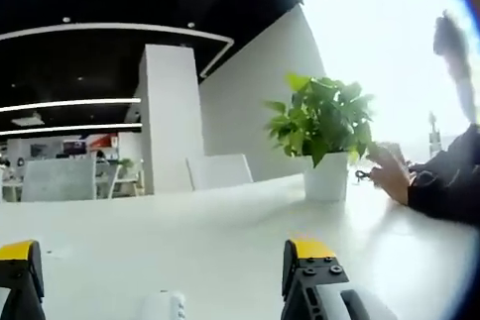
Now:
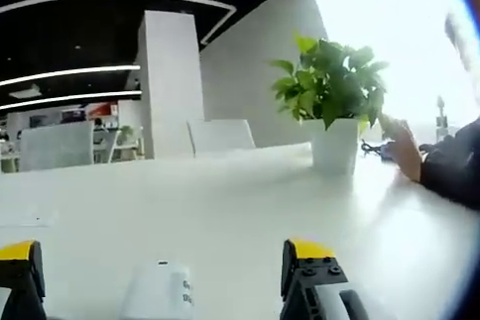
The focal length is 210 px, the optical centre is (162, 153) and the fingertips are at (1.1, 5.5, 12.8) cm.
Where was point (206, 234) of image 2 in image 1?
[202, 266]
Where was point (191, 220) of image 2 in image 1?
[189, 254]
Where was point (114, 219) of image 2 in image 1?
[119, 253]
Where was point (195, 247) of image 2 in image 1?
[191, 277]
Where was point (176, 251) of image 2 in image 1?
[174, 280]
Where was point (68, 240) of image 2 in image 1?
[79, 271]
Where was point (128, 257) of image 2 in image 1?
[133, 285]
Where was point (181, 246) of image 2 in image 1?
[181, 276]
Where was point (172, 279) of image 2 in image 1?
[171, 300]
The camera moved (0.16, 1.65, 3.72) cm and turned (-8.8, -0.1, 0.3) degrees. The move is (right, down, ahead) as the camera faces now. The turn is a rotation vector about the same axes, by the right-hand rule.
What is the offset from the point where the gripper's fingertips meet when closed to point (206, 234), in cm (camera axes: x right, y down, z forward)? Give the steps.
Match in image 1: (202, 266)
Lens distortion: too large to triangulate
Estimated depth ≈ 21.7 cm
Right of the camera ≈ 4.9 cm
Down from the camera ≈ 9.0 cm
From the fingertips = (right, down, depth) - fingertips = (4.9, 9.0, 21.7) - (1.1, 5.5, 12.8) = (3.8, 3.5, 8.9) cm
Is that point where the fingertips would close? no
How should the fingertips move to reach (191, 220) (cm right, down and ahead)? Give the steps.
Match in image 1: (189, 254)
Lens distortion: small
With the camera's turn undone = (189, 254) rotated by (8.8, 0.1, -0.3) degrees = (188, 217)
Parallax in x = 188 - 191 = -3 px, too small to triangulate
Estimated depth ≈ 25.9 cm
Right of the camera ≈ 3.8 cm
Down from the camera ≈ 8.7 cm
From the fingertips = (right, down, depth) - fingertips = (3.8, 8.7, 25.9) - (1.1, 5.5, 12.8) = (2.7, 3.2, 13.1) cm
Is that point where the fingertips would close? no
